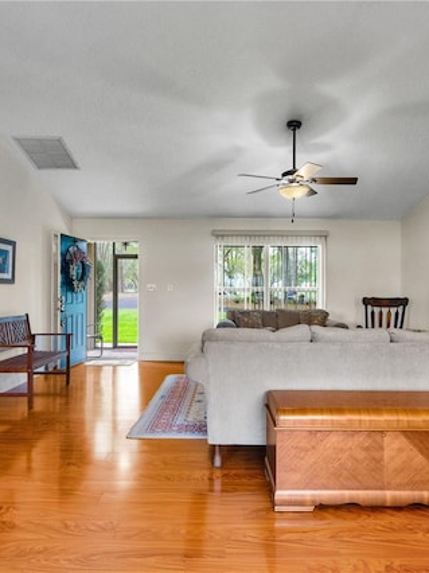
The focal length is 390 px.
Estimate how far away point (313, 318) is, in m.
5.69
